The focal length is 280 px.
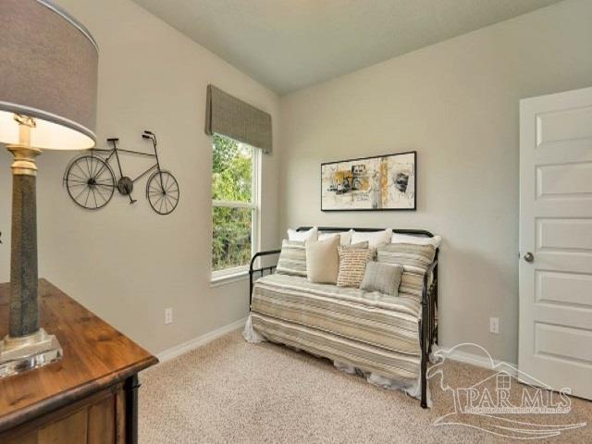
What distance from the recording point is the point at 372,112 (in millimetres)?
2811

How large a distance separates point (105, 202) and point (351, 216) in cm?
214

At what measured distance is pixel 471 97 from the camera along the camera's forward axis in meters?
2.31

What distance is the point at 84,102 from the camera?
68 cm

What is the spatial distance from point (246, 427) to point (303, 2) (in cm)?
277

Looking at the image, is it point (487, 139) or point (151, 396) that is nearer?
point (151, 396)

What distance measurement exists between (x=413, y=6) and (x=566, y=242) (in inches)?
76.9

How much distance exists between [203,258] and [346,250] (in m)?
1.31

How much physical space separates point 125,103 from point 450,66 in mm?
2624

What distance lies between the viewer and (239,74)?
2898 millimetres

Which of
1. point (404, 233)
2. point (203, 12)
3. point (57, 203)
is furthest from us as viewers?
point (404, 233)

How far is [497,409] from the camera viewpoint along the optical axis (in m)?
1.70

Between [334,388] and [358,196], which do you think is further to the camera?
[358,196]

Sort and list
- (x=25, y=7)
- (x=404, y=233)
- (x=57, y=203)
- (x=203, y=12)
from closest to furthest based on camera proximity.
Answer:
(x=25, y=7) < (x=57, y=203) < (x=203, y=12) < (x=404, y=233)

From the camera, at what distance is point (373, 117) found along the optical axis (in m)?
2.80

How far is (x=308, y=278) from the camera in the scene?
2498 mm

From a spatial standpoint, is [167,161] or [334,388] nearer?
[334,388]

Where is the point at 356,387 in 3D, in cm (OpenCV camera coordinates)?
(41, 112, 190)

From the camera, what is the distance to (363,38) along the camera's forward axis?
2.39m

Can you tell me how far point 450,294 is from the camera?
2.40m

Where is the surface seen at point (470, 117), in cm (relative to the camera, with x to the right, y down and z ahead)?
(145, -87, 232)

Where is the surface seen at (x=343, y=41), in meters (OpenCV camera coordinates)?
(0.41, -1.57, 2.43)

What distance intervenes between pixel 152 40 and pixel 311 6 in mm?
1234
